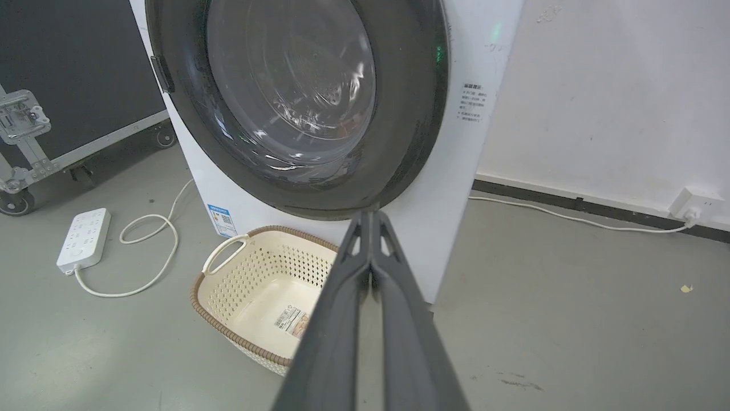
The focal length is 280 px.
> Any idea how far the surface at x=161, y=398 is from the surface at x=385, y=45 in centimeters?
roughly 68.9 centimeters
> Any idea how far the surface at x=56, y=121 is from the surface at x=628, y=328 in centimeters?
roughly 167.0 centimeters
> Any idea how far the surface at x=130, y=196 is from the surface at x=286, y=205 in centimeters?
roughly 81.9 centimeters
> What's the camera depth reading for the surface at x=385, y=45 in centimeters?
roughly 32.8 centimeters
> is the surface at x=86, y=294 further away than 200 centimeters from cam
nope
